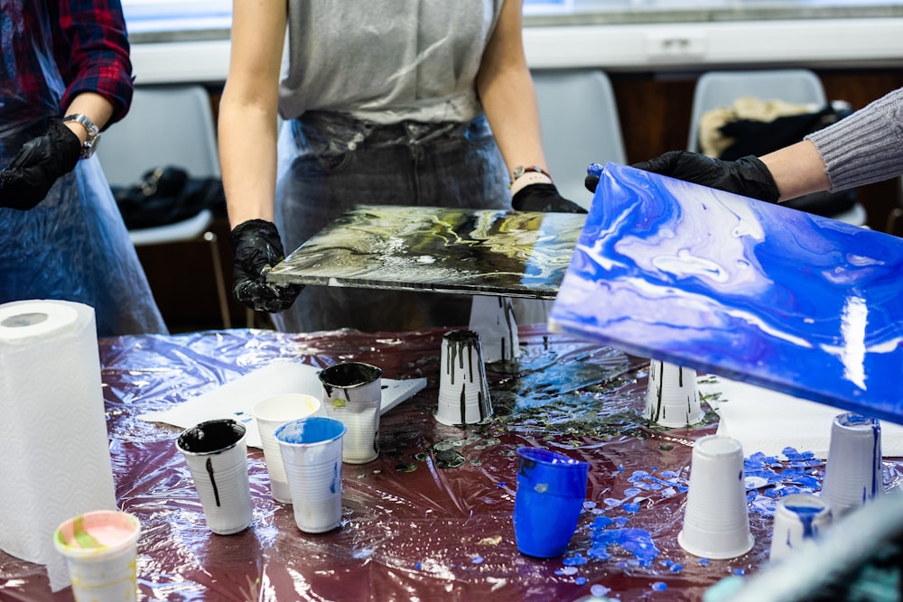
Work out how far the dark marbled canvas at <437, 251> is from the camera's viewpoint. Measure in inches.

54.7 inches.

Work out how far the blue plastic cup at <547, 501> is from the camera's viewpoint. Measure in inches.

45.4 inches.

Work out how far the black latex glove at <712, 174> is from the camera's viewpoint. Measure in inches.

55.5 inches.

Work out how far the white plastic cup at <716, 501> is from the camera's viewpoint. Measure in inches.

45.6 inches.

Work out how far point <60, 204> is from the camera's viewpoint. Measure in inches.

67.3 inches.

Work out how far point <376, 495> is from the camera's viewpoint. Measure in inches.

50.1 inches.

